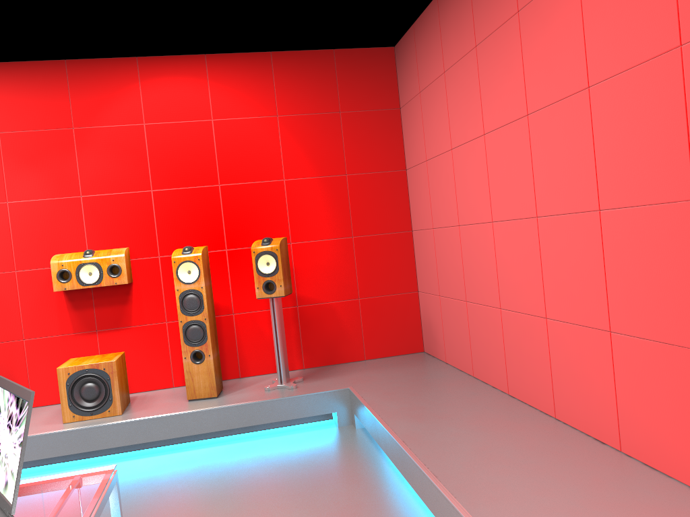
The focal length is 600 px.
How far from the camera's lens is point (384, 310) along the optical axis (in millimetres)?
4842

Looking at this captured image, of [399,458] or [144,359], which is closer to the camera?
[399,458]

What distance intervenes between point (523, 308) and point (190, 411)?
2.14 metres

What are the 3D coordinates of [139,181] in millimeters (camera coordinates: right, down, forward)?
(-1532, -576, 4463)

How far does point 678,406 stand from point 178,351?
3.44 m

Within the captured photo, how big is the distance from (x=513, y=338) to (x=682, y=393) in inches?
49.1

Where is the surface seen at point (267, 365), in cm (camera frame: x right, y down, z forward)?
(-60, 83, 466)

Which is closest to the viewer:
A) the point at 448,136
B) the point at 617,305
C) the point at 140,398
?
the point at 617,305

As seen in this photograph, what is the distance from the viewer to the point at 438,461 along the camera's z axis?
2.56 metres

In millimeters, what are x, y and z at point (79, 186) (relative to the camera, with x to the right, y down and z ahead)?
(-1949, -526, 4381)

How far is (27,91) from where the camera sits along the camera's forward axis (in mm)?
4308

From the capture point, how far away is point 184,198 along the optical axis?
14.9ft

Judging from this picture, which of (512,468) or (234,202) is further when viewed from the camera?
(234,202)

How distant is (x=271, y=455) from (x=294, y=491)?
585mm

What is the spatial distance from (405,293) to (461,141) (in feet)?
5.12

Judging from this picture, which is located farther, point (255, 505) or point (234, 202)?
point (234, 202)

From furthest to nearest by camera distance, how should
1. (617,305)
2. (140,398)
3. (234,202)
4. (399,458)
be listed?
1. (234,202)
2. (140,398)
3. (399,458)
4. (617,305)

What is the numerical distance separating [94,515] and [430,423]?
2020mm

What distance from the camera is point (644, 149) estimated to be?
214 centimetres

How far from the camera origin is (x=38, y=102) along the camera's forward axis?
4.32 metres

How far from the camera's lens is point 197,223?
4551 mm

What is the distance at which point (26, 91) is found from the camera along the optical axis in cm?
430

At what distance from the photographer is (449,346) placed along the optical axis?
14.2 ft
